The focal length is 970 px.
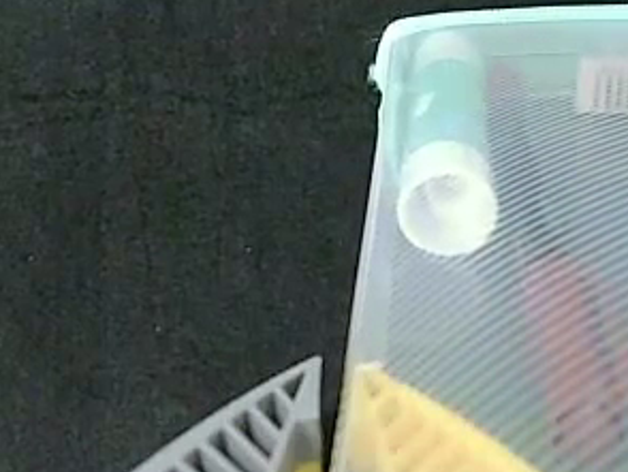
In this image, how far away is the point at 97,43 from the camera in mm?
246

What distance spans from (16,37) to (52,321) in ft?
0.235

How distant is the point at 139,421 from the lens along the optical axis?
0.825 feet

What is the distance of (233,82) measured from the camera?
0.794 ft

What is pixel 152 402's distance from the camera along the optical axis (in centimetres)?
25.1

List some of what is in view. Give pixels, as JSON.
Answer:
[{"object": "white tube", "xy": [445, 176]}]

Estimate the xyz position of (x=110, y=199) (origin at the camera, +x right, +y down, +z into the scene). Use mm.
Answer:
(-51, -9, 248)

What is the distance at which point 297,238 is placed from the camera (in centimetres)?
24.3

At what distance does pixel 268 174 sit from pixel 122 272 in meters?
0.045

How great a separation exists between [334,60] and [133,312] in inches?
3.19

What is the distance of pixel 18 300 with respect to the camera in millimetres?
253

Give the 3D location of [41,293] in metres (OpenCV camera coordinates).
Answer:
(-0.069, 0.015, 0.252)

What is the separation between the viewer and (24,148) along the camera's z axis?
0.820ft

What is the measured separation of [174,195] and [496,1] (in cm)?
9.3

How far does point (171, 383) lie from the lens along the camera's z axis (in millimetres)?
250
